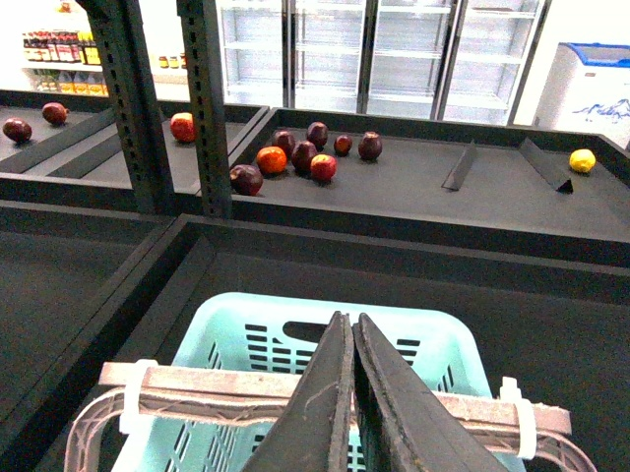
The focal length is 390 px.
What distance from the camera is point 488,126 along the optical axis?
4.422 feet

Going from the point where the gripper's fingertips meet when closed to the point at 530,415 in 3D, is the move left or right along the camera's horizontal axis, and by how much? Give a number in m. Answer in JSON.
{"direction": "right", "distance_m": 0.103}

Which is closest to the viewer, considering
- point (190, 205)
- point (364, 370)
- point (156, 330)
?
point (364, 370)

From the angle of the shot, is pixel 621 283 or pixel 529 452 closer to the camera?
pixel 529 452

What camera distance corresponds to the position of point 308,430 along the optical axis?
0.061 metres

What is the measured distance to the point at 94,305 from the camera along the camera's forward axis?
1.943 ft

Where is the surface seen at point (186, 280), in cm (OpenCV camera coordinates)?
(-23.1, 7.4, 70.9)

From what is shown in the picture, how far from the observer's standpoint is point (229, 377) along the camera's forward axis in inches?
8.57

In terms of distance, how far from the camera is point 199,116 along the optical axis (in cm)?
70.6

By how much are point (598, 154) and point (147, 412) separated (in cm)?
152.5

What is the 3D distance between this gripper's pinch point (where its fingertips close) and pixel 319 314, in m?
0.325

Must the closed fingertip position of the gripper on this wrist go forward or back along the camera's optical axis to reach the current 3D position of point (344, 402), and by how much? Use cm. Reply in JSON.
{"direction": "back", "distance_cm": 3.4}

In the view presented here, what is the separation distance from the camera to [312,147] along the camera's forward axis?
1156 millimetres

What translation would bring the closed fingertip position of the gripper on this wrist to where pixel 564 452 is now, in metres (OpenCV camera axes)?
(0.120, 0.089, 0.099)

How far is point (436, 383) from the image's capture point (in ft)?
1.419

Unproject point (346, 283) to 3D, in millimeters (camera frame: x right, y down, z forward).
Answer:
(59, 82, 739)

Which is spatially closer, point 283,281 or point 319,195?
point 283,281

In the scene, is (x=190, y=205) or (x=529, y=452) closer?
(x=529, y=452)

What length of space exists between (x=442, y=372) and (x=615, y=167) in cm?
117.6

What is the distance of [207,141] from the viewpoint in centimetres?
73.1

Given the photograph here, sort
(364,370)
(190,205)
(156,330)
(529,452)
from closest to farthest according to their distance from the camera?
(364,370)
(529,452)
(156,330)
(190,205)

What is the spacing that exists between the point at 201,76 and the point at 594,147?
1289 millimetres

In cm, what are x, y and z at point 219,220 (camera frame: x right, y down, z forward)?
(-19.5, -3.9, 80.3)

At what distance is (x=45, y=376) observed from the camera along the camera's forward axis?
19.20 inches

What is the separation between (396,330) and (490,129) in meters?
1.166

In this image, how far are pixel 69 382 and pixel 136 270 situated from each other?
0.210 meters

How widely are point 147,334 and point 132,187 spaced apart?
42.9 centimetres
